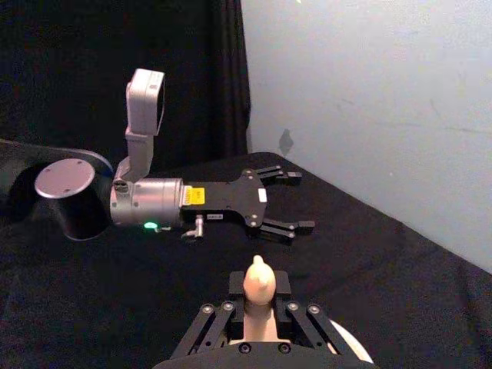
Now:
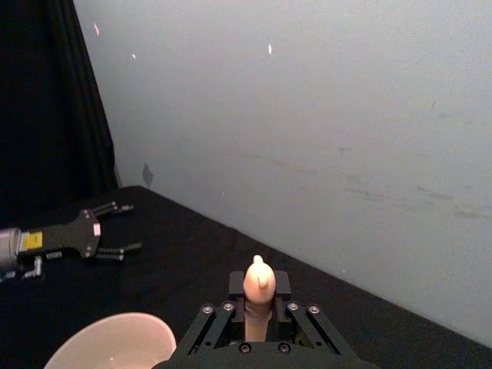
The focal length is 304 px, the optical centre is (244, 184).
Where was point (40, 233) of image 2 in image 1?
[202, 189]
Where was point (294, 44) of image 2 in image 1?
out of view
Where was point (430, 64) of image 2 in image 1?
out of view
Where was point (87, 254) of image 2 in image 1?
[253, 223]
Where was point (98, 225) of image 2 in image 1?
[263, 190]
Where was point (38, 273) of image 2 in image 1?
[200, 234]
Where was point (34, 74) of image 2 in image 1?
[188, 28]
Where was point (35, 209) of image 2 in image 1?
[172, 164]
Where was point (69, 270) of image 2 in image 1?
[210, 232]
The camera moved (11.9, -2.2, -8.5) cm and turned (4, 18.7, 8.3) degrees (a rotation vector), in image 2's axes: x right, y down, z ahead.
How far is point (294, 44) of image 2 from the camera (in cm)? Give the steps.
In image 1: out of view, so can't triangulate
Estimated depth ≈ 43.3 cm
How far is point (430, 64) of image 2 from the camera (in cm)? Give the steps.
In image 1: out of view, so can't triangulate
Estimated depth ≈ 32.7 cm
